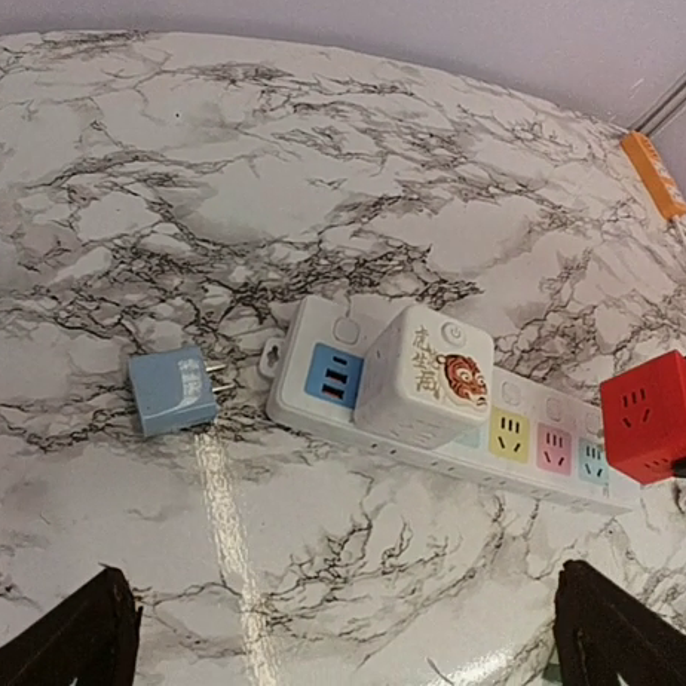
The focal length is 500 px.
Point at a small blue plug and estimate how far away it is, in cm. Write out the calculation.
Position in the image: (174, 392)
Endpoints: (171, 352), (187, 426)
Size in the image = sqrt((187 - 171)^2 + (426 - 352)^2) = 76 px
Actual size: about 4.1 cm
Distance from the camera = focal length * actual size / size in the image = 500 * 4.1 / 76 = 27.0 cm
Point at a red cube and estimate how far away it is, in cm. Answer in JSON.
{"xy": [655, 404], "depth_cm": 25.2}
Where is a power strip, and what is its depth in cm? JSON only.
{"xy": [541, 449], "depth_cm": 32.3}
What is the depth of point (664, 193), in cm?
63.1
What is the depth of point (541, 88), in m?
0.646
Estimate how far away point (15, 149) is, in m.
0.306
